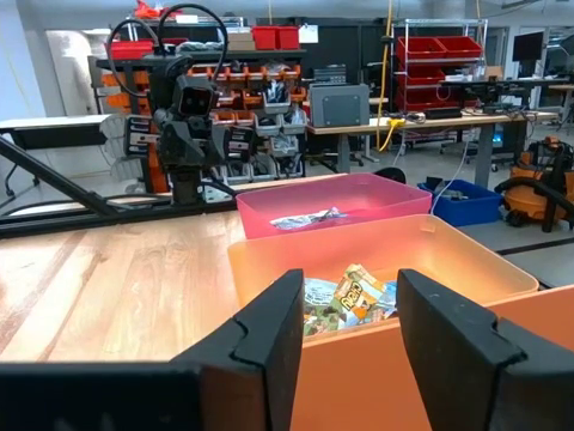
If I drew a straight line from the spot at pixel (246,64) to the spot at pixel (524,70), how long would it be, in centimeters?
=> 317.5
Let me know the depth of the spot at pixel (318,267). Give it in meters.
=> 0.473
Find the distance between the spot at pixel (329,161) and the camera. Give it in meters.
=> 3.435
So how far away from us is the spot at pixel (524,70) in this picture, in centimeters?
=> 382.0
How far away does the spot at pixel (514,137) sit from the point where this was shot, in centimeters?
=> 332.0
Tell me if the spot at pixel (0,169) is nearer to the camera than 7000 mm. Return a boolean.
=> True
